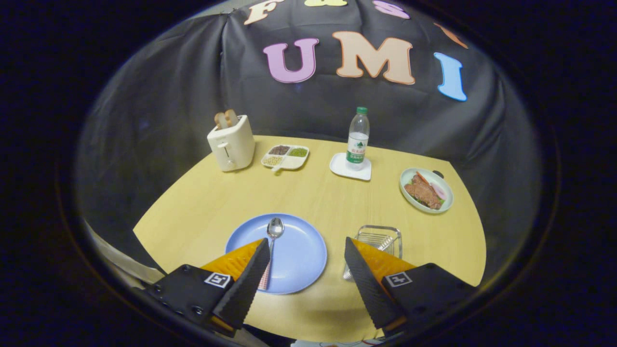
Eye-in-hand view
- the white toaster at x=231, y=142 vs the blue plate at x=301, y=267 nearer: the blue plate
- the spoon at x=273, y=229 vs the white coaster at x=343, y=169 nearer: the spoon
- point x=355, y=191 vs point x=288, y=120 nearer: point x=355, y=191
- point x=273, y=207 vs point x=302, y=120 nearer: point x=273, y=207
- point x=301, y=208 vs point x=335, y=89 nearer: point x=301, y=208
